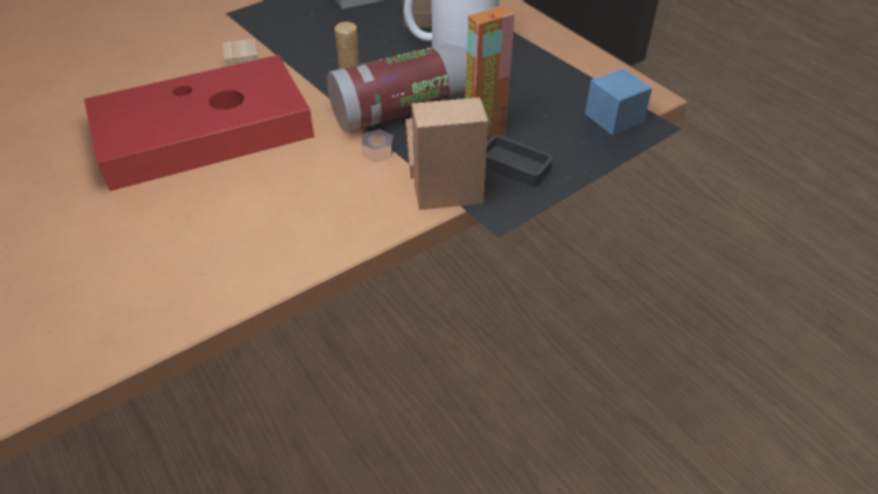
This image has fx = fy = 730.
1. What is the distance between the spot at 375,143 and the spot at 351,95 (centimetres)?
6
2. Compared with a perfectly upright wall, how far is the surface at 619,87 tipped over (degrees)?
90
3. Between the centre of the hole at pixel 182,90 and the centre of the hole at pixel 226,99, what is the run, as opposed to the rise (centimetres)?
5
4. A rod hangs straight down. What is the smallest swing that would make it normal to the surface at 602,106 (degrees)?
90
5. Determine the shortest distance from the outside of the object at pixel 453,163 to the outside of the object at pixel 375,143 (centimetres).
5
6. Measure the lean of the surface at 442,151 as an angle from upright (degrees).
0
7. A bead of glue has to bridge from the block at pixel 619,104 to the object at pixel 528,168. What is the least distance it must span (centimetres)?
9
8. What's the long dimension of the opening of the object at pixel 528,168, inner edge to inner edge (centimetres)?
6
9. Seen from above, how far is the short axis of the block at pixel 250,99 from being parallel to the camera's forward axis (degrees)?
25
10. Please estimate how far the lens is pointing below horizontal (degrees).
46
